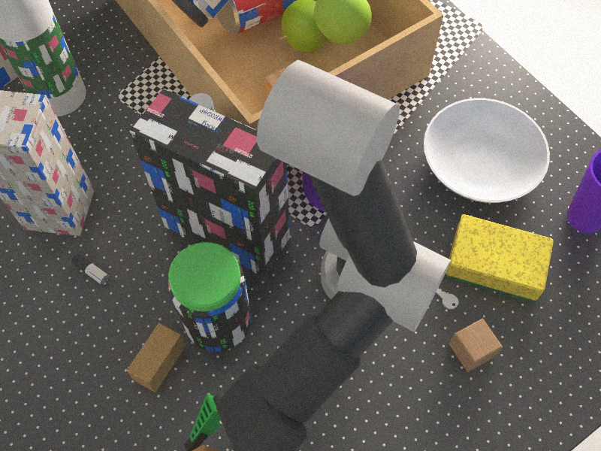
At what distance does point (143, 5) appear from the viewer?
3.166ft

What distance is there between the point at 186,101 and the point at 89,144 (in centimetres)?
28.8

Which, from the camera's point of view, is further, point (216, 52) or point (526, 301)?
point (216, 52)

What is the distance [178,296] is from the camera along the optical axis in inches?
28.13

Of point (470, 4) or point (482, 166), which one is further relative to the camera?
point (470, 4)

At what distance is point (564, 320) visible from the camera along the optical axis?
847 millimetres

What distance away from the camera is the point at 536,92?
3.309 feet

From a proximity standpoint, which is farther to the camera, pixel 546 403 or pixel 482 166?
pixel 482 166

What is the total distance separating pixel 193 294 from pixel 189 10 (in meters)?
0.403

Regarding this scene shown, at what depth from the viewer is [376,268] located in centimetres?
52.9

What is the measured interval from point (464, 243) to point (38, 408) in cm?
53.1

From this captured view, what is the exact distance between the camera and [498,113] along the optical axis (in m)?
0.959

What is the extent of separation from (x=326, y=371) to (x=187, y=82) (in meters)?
0.557

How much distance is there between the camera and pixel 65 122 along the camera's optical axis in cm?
98.7

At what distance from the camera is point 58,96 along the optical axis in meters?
0.958

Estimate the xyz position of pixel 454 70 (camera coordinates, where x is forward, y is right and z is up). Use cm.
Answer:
(102.8, 22.4, 22.5)

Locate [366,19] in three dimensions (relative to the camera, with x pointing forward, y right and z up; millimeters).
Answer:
(938, 88, 272)
